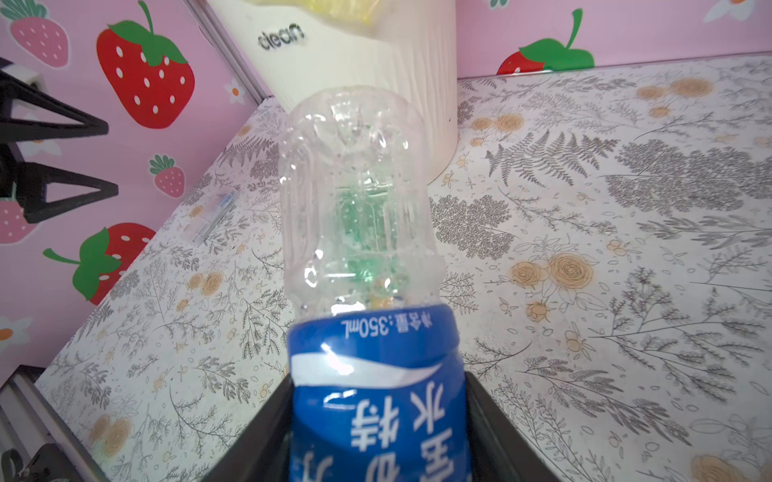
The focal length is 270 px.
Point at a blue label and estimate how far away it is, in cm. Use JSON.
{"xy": [379, 420], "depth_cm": 6.4}
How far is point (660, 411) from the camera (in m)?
0.209
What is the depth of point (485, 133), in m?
0.421
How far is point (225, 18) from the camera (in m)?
0.241
